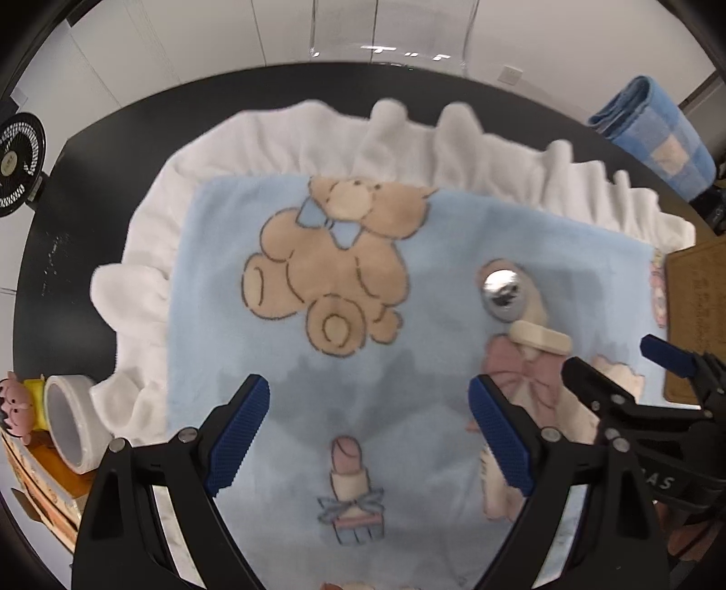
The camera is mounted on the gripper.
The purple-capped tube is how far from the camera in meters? Can't see any purple-capped tube
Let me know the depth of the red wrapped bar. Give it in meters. No red wrapped bar in this image
